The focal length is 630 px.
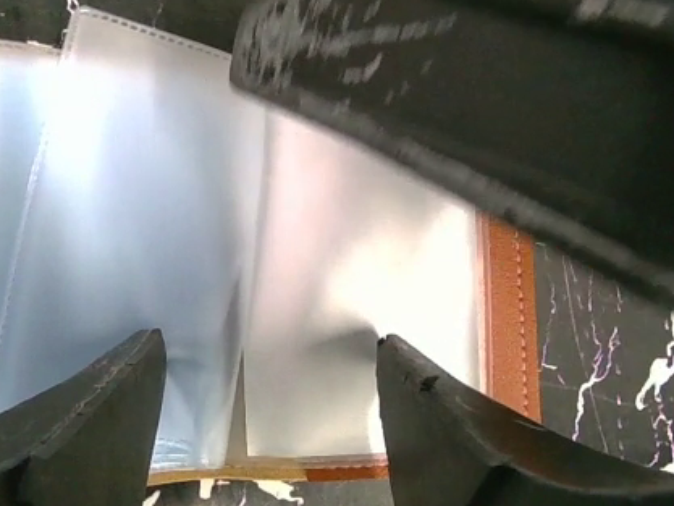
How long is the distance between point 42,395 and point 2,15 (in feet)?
0.314

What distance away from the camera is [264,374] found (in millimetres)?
151

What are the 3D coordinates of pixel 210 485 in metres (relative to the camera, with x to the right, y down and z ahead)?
(-0.033, 0.060, 0.159)

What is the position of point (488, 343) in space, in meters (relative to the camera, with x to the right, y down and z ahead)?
(0.038, 0.023, 0.162)

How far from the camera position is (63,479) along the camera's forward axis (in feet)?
0.255

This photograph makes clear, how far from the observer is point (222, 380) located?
14.8 cm

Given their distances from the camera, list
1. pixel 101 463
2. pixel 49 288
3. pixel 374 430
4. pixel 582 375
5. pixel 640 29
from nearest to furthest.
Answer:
pixel 640 29, pixel 101 463, pixel 49 288, pixel 374 430, pixel 582 375

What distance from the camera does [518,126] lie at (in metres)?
0.081

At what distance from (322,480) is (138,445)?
0.054 meters

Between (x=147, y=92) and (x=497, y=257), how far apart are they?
0.094 metres

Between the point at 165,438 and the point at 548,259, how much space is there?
0.132 metres

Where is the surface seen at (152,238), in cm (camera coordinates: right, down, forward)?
(-4.2, -0.3, 14.0)

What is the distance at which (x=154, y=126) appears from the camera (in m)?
0.139

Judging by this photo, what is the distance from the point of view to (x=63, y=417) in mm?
87

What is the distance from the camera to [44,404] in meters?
0.092

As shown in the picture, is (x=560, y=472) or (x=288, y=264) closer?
(x=560, y=472)

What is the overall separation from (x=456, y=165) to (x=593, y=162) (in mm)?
16

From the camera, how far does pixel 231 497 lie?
0.161 metres

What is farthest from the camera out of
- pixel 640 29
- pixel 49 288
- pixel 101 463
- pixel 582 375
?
pixel 582 375

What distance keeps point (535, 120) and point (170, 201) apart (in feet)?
0.288

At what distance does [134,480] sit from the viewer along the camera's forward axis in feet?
0.386
